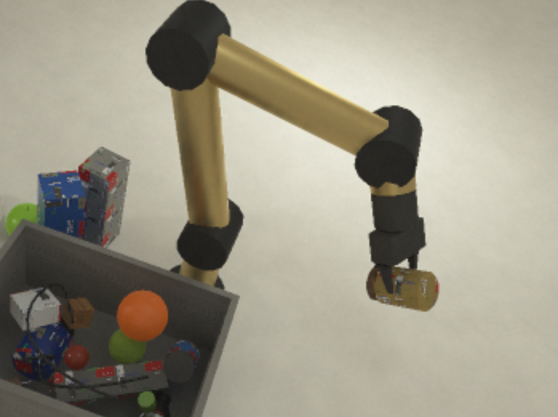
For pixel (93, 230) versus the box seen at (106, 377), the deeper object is pixel (93, 230).
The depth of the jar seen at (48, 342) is 102.6 cm.
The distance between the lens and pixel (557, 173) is 196.3 cm.
